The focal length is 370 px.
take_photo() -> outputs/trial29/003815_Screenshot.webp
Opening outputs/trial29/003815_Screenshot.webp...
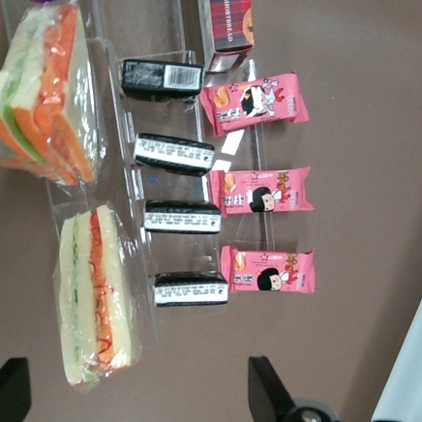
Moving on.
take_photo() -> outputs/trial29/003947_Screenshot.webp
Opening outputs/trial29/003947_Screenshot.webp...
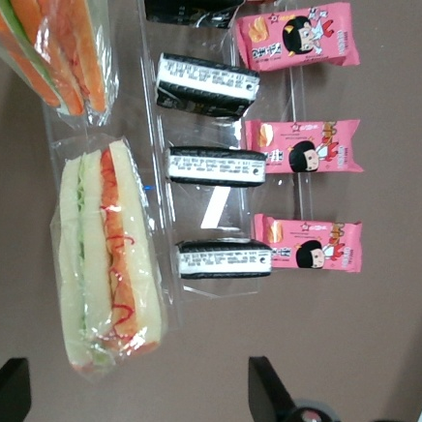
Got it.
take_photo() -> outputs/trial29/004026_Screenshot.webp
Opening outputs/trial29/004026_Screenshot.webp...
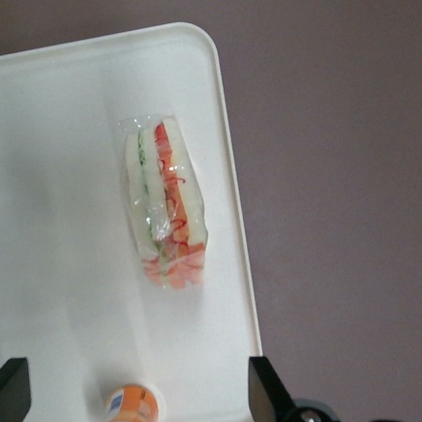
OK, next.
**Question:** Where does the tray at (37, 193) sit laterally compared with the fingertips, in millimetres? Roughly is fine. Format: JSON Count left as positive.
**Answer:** {"left_mm": 112}

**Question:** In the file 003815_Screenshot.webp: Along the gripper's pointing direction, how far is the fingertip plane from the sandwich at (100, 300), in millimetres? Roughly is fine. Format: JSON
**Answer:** {"answer_mm": 125}

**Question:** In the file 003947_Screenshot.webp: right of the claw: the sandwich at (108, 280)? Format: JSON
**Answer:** {"answer": false}

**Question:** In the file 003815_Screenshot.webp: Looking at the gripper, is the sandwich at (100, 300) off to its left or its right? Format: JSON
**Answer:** {"answer": "left"}

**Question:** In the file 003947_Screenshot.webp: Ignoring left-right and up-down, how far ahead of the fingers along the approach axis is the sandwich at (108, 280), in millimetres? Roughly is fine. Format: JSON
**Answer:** {"answer_mm": 42}

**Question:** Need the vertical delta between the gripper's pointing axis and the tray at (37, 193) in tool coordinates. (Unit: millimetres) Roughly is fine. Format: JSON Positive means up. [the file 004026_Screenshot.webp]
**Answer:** {"up_mm": 64}

